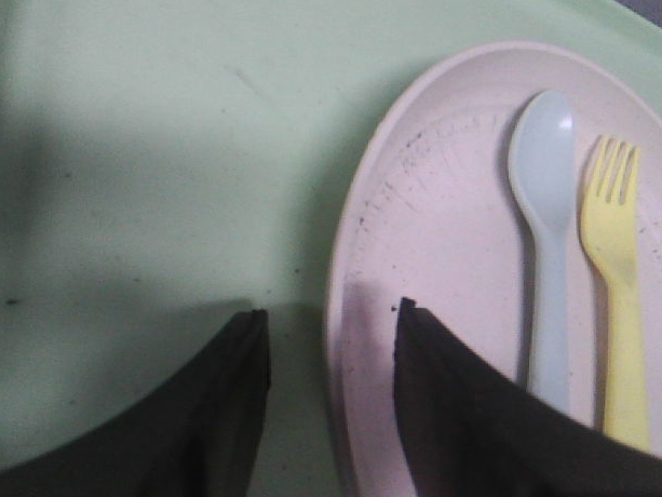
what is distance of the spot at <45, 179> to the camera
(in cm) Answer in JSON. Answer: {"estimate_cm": 11.0}
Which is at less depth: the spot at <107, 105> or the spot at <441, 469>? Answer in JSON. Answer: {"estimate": "spot at <441, 469>"}
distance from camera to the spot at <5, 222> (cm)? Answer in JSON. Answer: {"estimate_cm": 10.4}
